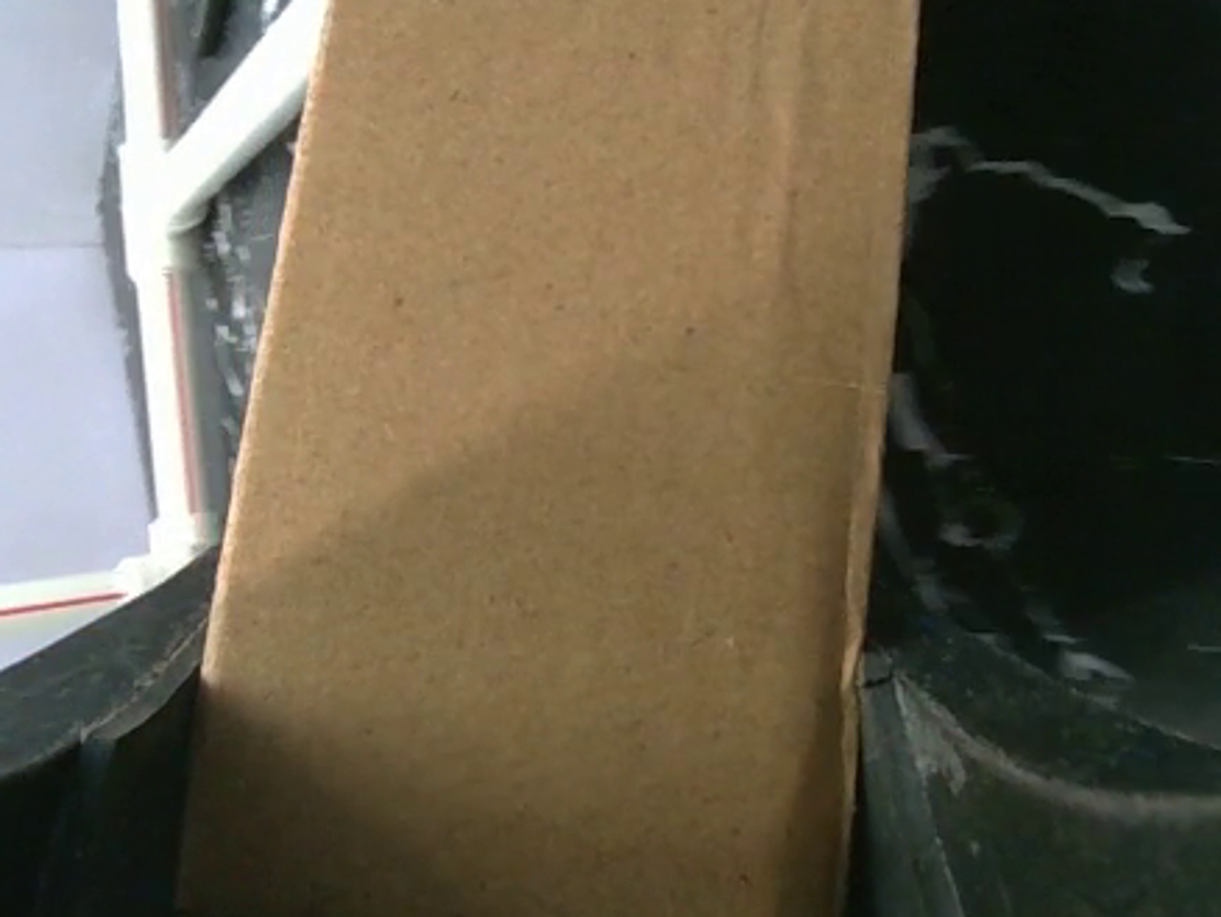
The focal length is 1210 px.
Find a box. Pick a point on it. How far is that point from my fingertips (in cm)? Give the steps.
Where the fingertips would meet: pixel (532, 523), depth ≈ 14.9 cm
Box: pixel (519, 779), depth ≈ 8.9 cm
Forward = object depth - fingertip depth = 8.9 - 14.9 = -6.0 cm
Right of the fingertips ≈ 0.0 cm
Down from the fingertips ≈ 1.2 cm
Distance = sqrt(forward^2 + right^2 + down^2) = sqrt((-6.0)^2 + 0.0^2 + 1.2^2) = 6.1 cm
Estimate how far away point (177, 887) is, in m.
0.089
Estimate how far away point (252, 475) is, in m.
0.096
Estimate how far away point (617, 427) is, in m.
0.094
